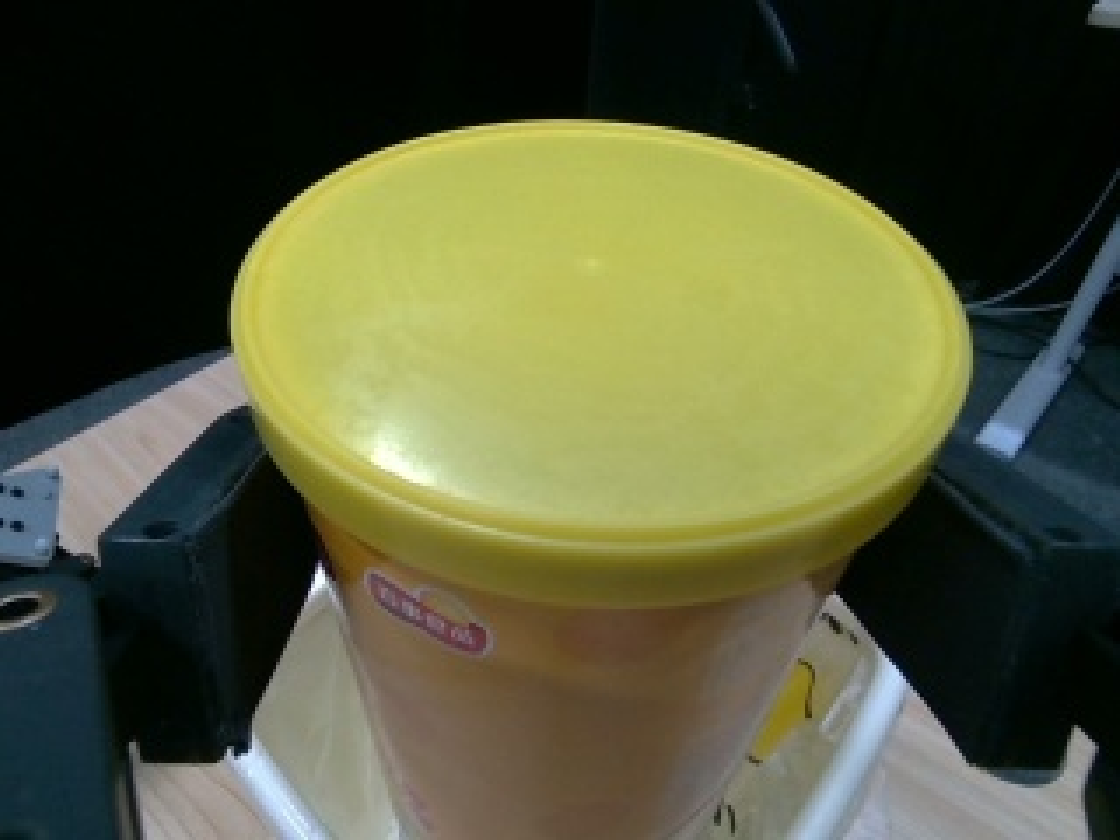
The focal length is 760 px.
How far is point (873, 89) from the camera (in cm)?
168.1
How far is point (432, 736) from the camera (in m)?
0.08
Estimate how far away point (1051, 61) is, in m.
1.45
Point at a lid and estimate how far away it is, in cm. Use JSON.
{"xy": [600, 341], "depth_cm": 7.1}
